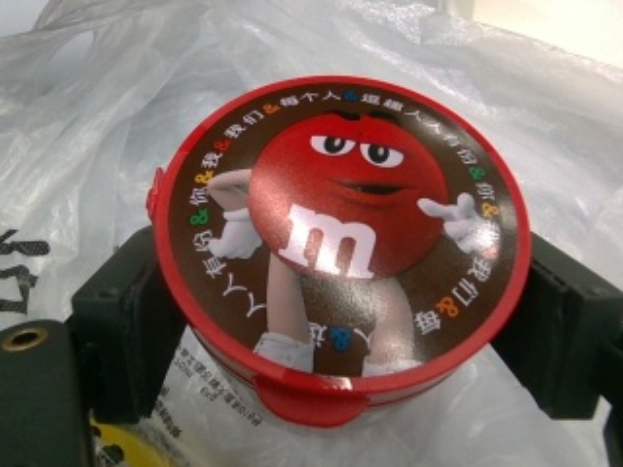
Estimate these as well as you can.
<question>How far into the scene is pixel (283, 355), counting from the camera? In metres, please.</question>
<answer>The depth is 0.061 m.</answer>
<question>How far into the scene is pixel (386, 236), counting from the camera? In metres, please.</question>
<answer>The depth is 0.073 m.</answer>
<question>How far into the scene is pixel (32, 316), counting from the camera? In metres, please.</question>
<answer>The depth is 0.143 m.</answer>
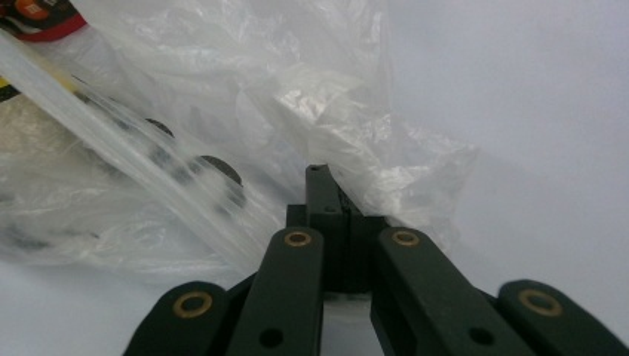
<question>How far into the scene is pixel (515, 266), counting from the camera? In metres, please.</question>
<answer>The depth is 0.101 m.</answer>
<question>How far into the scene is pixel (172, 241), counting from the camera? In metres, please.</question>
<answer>The depth is 0.097 m.</answer>
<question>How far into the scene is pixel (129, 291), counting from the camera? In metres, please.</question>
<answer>The depth is 0.095 m.</answer>
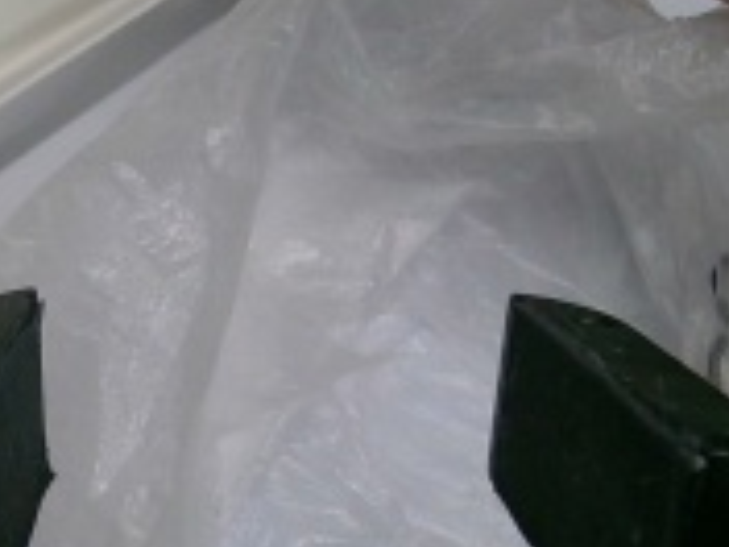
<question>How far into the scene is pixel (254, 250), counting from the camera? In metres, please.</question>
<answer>The depth is 0.234 m.</answer>
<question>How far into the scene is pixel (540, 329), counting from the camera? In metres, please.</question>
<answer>The depth is 0.106 m.</answer>
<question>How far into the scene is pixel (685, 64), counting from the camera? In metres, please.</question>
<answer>The depth is 0.291 m.</answer>
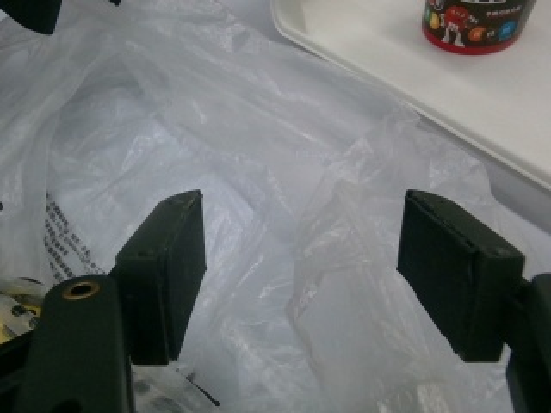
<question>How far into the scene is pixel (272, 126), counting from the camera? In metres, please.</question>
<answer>The depth is 0.241 m.</answer>
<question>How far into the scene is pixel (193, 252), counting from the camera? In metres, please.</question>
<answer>The depth is 0.090 m.</answer>
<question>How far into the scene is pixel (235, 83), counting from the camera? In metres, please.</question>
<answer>The depth is 0.233 m.</answer>
